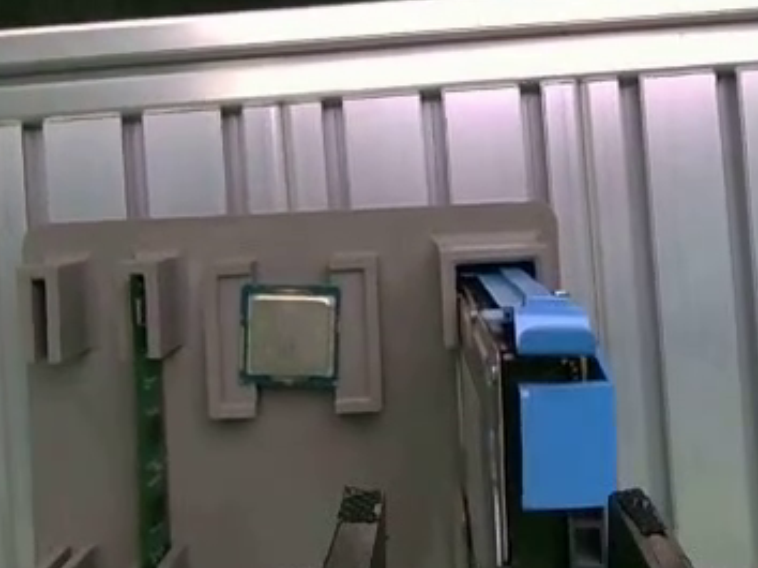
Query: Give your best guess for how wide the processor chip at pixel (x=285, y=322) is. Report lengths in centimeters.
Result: About 3.5 cm
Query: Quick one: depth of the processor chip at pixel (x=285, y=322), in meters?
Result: About 0.312 m
